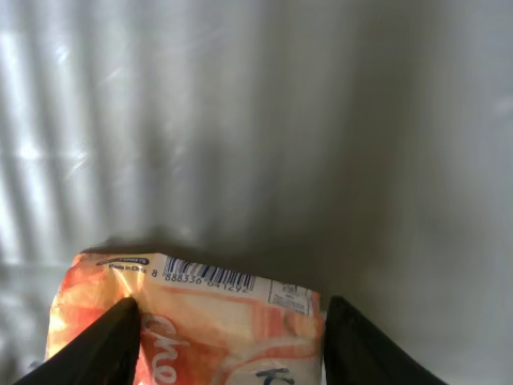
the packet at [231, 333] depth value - 8.4 cm
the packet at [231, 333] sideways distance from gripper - 0.2 cm to the right
